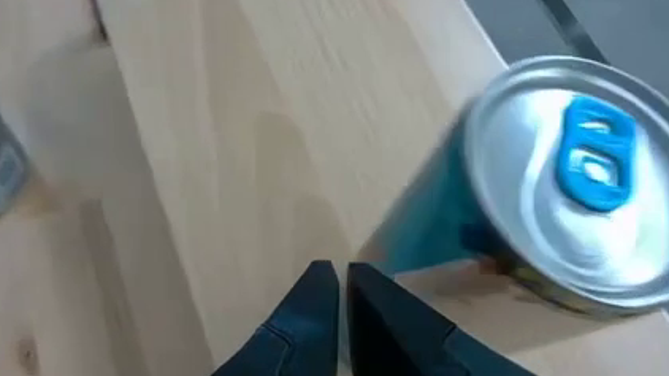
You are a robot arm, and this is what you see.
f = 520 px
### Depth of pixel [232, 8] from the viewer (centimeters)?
Approximately 27.4 centimeters.

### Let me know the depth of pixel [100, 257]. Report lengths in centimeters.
Estimated at 24.8 centimeters.

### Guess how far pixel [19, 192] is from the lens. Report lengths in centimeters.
About 25.4 centimeters.

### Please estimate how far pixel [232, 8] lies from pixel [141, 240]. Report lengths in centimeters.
About 13.1 centimeters, straight-line.

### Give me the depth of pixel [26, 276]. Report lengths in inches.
Maybe 9.4 inches.

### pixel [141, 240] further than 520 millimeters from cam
no

